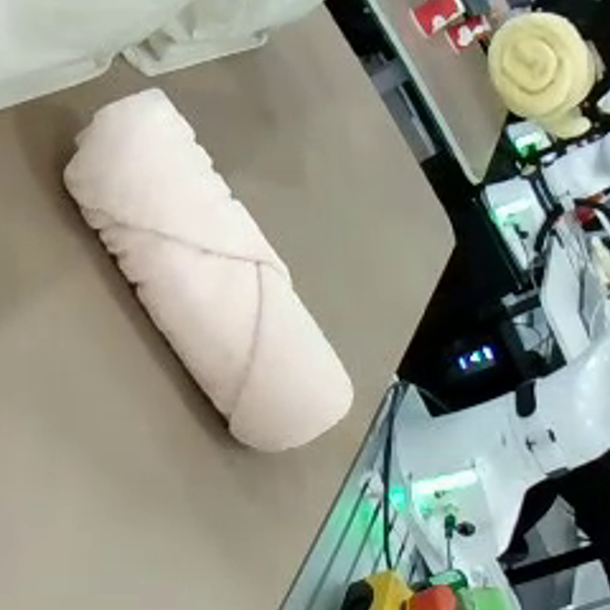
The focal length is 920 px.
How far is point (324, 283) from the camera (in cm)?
73.2
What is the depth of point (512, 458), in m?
0.992
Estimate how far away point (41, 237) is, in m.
0.472
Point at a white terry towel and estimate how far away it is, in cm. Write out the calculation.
Location: (212, 280)
Opposite edges: (97, 112), (317, 436)
Size in pixels = √((317 - 97)² + (436 - 112)²) = 392 px
Actual size ≈ 21.2 cm
Distance = focal length × actual size / size in pixels = 920 × 21.2 / 392 = 49.8 cm
